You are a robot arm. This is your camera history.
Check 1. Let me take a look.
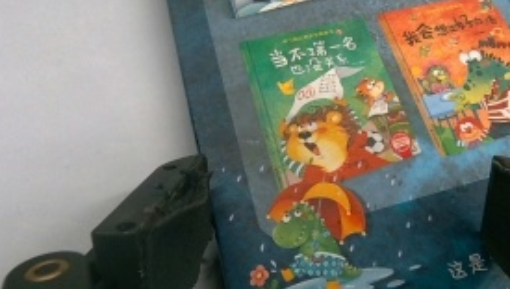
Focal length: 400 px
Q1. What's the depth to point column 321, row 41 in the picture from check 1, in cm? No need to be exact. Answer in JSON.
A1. {"result_cm": 15}

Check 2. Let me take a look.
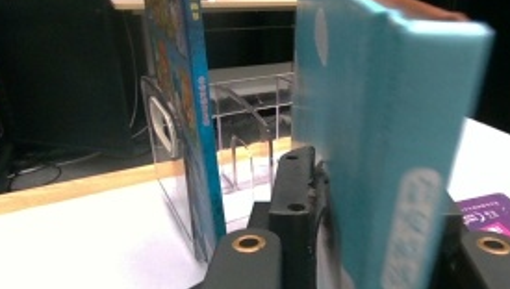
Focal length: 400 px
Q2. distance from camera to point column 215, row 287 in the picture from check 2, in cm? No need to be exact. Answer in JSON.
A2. {"result_cm": 6}

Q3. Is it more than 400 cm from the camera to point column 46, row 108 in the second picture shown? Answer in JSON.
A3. {"result": false}

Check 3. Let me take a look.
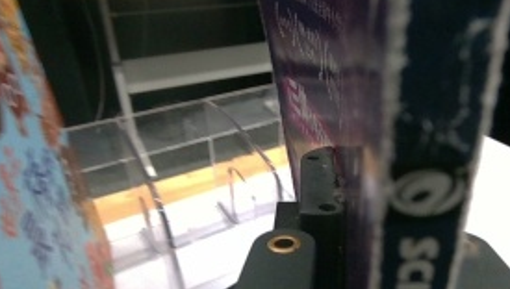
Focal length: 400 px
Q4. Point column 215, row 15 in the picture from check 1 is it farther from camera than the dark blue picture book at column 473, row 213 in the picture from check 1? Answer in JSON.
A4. {"result": true}

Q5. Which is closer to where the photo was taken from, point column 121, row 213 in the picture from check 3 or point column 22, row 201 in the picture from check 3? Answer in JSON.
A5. {"result": "point column 22, row 201 in the picture from check 3"}

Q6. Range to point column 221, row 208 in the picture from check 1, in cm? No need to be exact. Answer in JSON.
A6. {"result_cm": 11}

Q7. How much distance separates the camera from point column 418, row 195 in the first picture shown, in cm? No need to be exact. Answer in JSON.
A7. {"result_cm": 11}

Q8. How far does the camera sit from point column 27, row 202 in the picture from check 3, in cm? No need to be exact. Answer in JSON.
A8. {"result_cm": 21}

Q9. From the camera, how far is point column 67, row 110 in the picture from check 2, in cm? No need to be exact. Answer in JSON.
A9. {"result_cm": 172}

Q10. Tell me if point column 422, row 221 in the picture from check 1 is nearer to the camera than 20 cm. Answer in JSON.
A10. {"result": true}

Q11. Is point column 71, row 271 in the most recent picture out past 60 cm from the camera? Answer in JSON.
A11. {"result": false}

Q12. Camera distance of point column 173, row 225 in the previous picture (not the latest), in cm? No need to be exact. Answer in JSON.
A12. {"result_cm": 50}

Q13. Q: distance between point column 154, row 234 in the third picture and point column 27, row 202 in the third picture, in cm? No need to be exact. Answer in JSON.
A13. {"result_cm": 22}

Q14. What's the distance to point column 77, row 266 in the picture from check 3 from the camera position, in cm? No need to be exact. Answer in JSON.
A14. {"result_cm": 27}

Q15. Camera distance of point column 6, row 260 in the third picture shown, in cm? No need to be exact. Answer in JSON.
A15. {"result_cm": 17}

